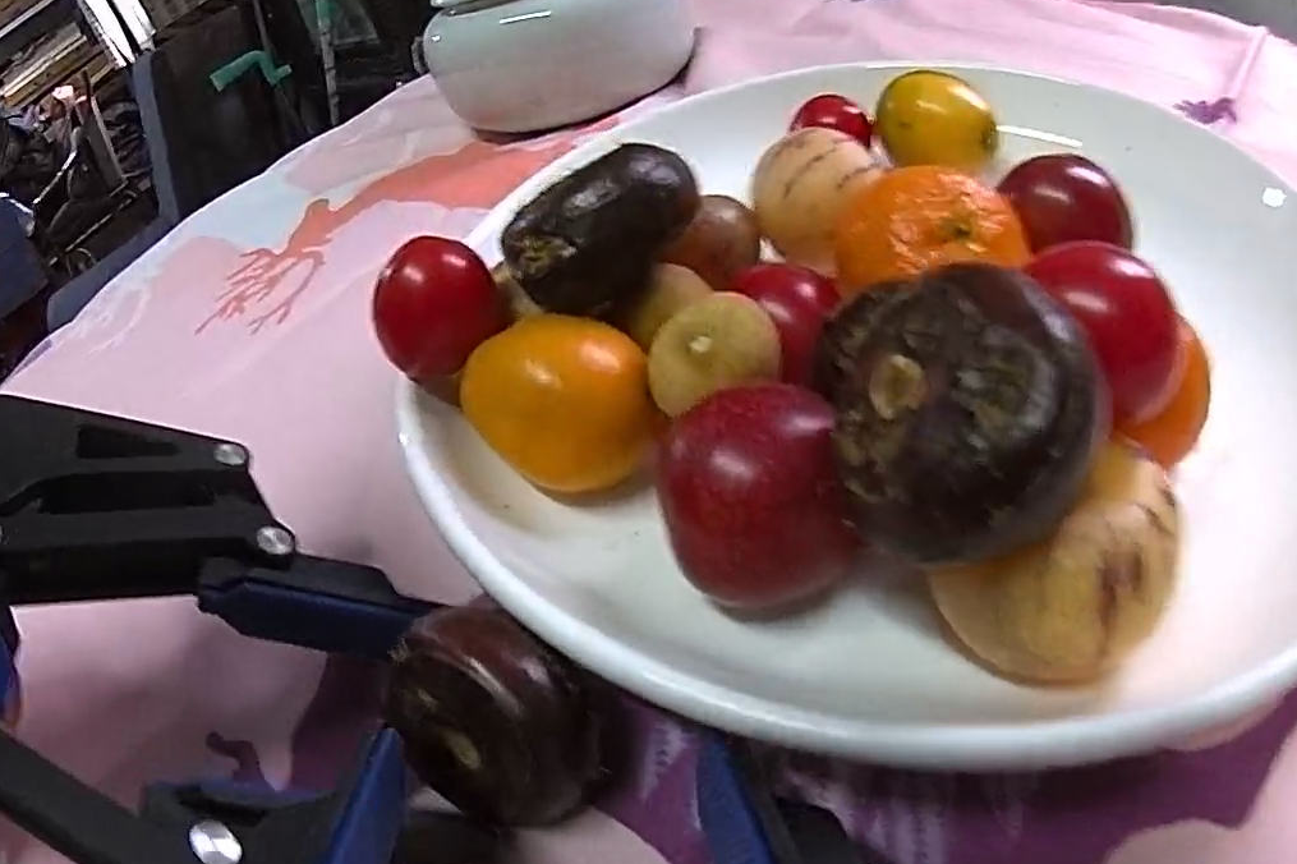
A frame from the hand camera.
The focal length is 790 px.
[request] To carry the dark fruit located at <969, 389> over to the small red tomato located at <436, 303>, should the arm head toward the left side of the frame?
[reply] yes
[request] Which way in the image would the dark fruit located at <969, 389> need to slide to cover the small red tomato located at <436, 303>, right or left?
[reply] left
[request] Suppose a leash fixed at the camera lets a toy go as far as the small red tomato located at <436, 303> at most. Could the toy get to the dark fruit located at <969, 389>?
[reply] yes
[request] Rebuilding this photo as paper cutout layers, should the dark fruit located at <969, 389> be placed in front of the small red tomato located at <436, 303>?
[reply] yes
